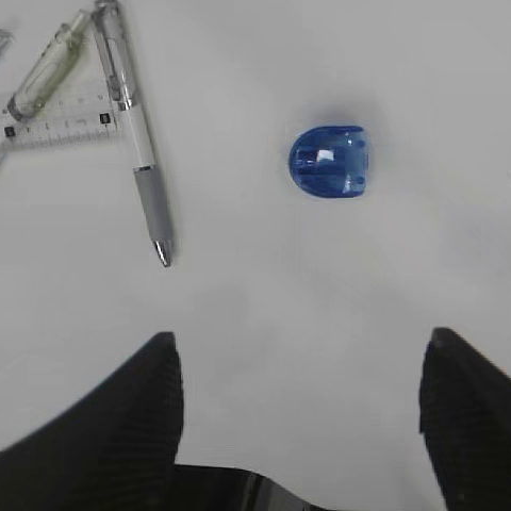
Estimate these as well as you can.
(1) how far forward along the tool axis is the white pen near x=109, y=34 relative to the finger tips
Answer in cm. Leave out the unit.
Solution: 18.1
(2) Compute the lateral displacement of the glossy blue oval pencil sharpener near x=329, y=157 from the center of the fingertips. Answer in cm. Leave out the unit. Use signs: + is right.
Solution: 1.8
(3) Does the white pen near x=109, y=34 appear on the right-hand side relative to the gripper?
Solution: No.
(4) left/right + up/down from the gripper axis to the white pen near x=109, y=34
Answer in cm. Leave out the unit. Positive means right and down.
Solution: [-9.0, -5.6]
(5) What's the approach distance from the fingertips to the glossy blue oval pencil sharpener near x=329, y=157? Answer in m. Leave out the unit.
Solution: 0.152
